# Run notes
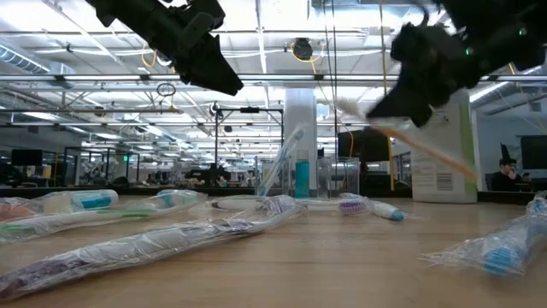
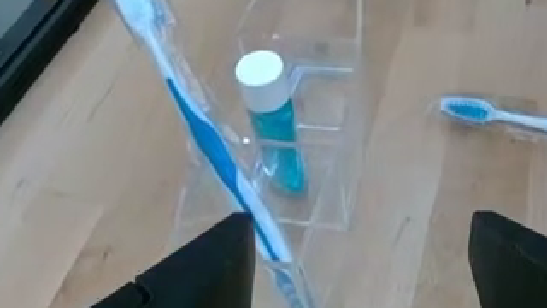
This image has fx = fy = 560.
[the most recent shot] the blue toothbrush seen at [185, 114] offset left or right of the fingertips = 6.4 centimeters left
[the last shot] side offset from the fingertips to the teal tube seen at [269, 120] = 3.0 centimeters left
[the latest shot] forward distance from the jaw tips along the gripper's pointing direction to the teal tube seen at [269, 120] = 15.8 centimeters
